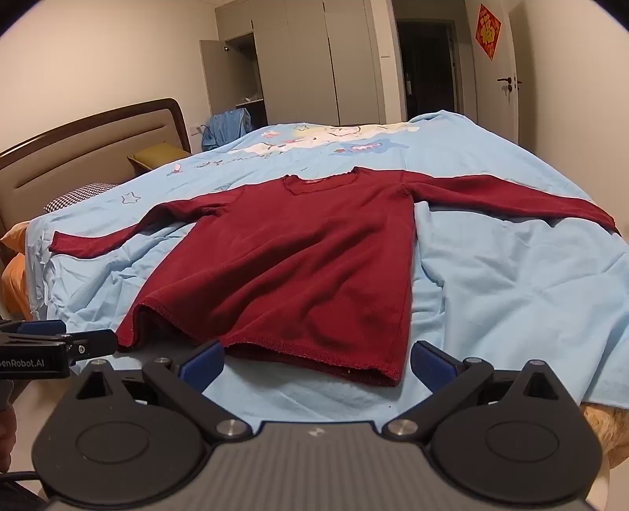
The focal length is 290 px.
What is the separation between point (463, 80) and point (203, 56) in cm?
341.2

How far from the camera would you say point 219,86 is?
8.929 ft

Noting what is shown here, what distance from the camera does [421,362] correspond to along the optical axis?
0.12 meters

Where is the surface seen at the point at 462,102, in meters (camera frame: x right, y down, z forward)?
(2.090, -2.448, 3.287)

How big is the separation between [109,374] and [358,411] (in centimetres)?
19.9

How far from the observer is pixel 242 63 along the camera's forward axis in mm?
2960

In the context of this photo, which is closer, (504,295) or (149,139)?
(504,295)

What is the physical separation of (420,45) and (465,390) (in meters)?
4.73

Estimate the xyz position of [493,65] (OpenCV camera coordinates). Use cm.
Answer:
(152.1, -179.0, 167.8)

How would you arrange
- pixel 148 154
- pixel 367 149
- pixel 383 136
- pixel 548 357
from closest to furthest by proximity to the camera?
pixel 548 357
pixel 367 149
pixel 383 136
pixel 148 154

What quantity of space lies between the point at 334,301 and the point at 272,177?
0.58m

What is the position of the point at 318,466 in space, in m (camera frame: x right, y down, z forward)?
(0.000, 0.036, 0.045)

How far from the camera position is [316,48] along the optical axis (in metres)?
2.39

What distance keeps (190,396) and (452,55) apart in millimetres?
4823

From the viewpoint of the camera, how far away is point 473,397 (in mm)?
67

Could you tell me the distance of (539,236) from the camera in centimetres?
32.9

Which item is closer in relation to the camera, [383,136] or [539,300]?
[539,300]

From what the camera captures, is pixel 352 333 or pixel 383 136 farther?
pixel 383 136

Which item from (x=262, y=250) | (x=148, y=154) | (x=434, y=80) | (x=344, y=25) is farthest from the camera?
(x=434, y=80)

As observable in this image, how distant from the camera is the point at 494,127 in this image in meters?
2.09

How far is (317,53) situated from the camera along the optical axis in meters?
2.42

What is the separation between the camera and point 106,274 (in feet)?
1.25

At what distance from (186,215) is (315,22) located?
301.3 cm
